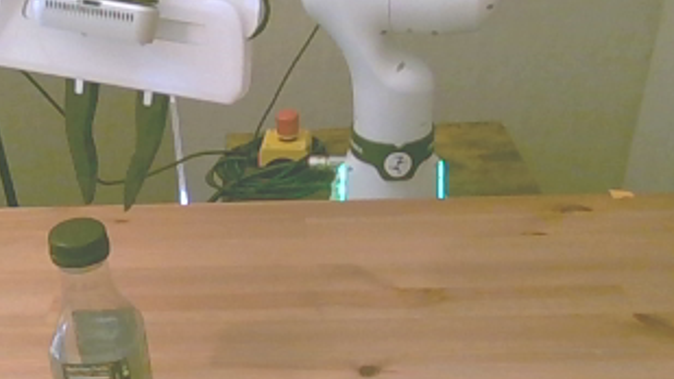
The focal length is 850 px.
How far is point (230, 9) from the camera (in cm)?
60.1
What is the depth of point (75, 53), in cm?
63.0
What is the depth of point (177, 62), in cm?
61.9
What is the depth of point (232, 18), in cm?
60.2
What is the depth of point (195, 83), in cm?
62.2
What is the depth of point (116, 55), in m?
0.626
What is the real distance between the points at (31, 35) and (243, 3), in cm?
16.0
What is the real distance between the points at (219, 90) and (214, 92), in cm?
0.4
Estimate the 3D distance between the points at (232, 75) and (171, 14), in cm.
6.1
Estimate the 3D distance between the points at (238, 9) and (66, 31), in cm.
13.0
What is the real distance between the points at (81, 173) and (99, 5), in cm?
12.9
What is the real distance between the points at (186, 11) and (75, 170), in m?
0.155
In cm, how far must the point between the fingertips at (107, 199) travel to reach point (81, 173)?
3.0
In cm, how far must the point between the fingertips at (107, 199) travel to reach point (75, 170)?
3.5
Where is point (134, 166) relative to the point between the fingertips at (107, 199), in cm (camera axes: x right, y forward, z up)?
2.5, -2.5, 2.3
